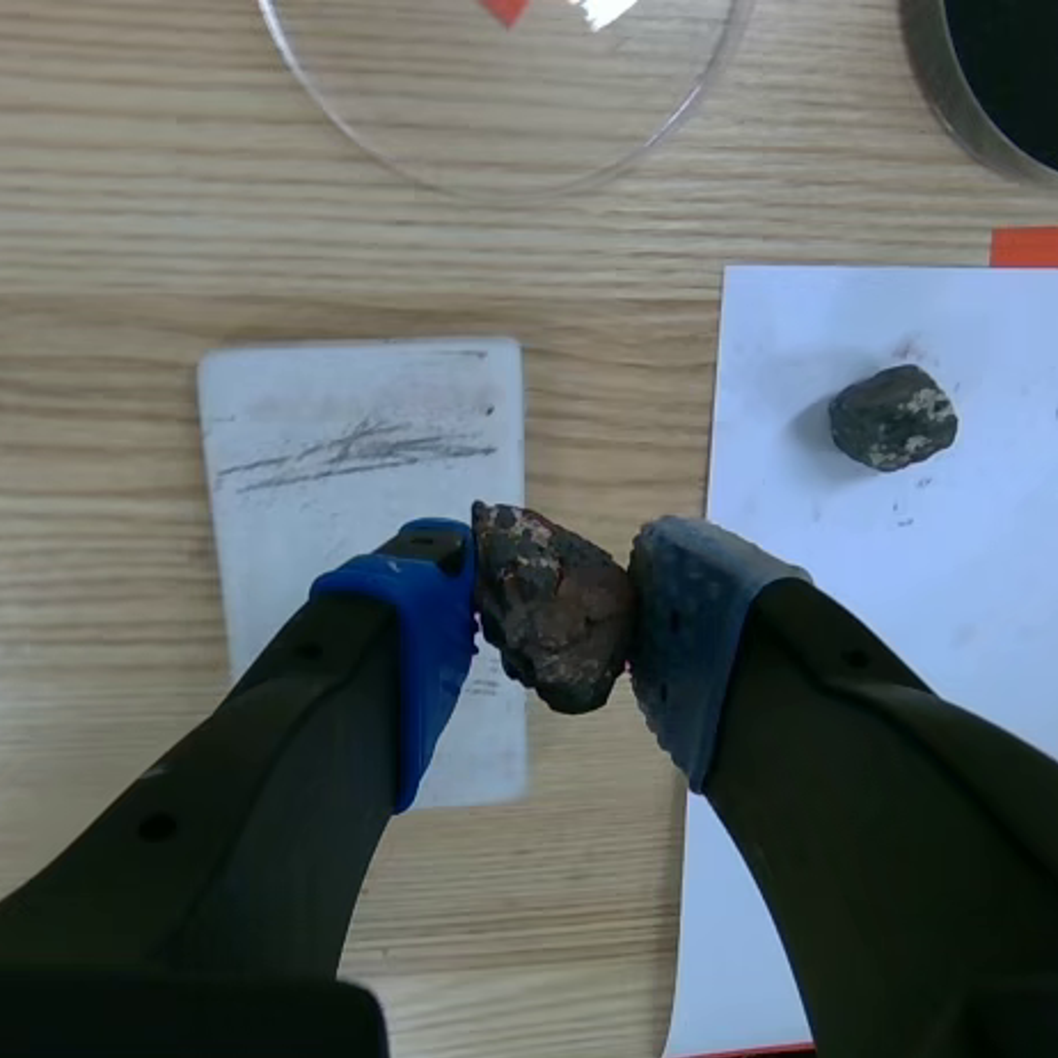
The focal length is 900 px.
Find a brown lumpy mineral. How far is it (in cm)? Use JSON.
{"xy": [555, 626], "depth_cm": 13.0}
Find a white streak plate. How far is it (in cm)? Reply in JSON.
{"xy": [360, 491], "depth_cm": 17.6}
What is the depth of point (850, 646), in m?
0.102
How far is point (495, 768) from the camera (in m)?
0.197
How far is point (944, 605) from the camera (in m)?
0.211
